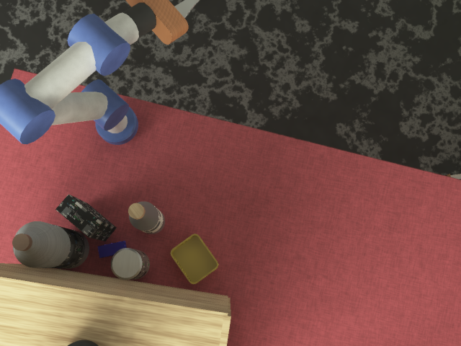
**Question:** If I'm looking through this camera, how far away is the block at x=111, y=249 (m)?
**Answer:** ~1.27 meters.

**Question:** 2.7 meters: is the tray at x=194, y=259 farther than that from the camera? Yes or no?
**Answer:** No.

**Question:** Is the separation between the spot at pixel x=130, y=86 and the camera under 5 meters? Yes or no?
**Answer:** Yes.

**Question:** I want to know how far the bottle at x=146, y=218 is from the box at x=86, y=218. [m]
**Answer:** ~0.13 meters.

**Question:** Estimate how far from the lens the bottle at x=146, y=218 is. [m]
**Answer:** ~1.12 meters.

